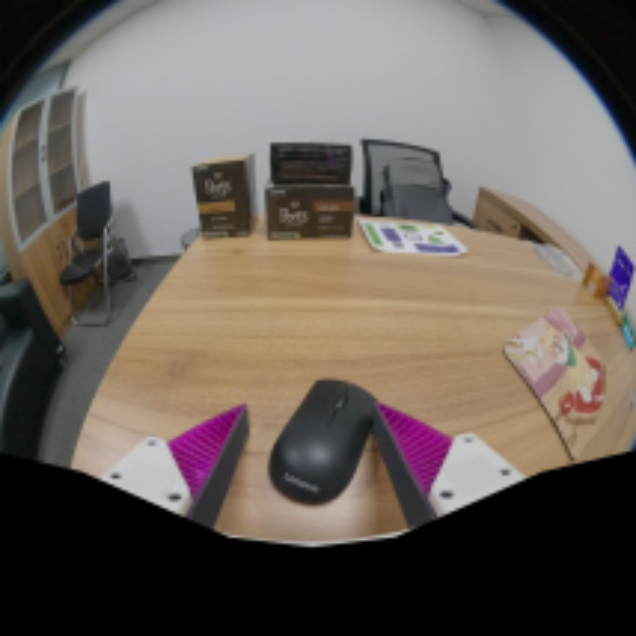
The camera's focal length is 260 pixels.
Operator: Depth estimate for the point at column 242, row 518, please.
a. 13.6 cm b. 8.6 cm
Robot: a
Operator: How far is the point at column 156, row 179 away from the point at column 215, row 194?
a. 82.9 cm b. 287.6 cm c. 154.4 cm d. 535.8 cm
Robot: c
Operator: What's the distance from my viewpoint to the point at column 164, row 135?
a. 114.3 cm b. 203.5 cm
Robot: a
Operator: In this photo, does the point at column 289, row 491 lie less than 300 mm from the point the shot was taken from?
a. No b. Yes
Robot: b
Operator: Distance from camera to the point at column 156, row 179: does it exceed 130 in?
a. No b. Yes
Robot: a
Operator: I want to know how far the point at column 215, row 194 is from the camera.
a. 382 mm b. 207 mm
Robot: a
